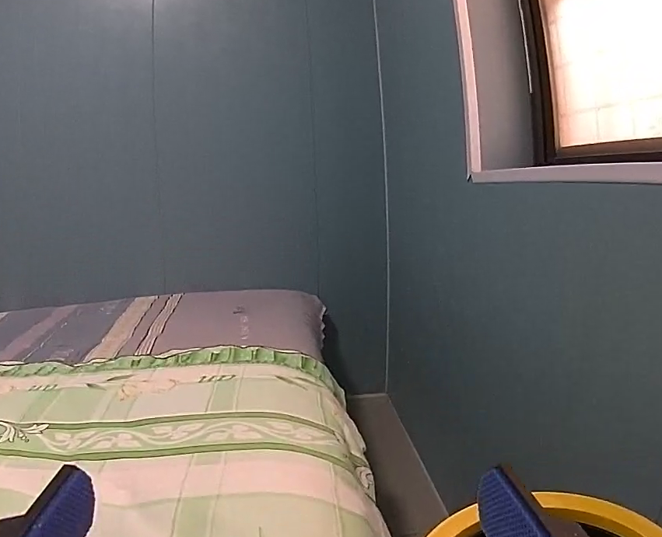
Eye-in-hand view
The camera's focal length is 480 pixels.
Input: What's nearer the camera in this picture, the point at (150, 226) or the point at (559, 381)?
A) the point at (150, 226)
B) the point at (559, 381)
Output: B
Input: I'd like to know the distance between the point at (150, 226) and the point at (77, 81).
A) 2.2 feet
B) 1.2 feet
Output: A
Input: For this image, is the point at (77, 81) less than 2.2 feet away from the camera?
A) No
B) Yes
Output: A
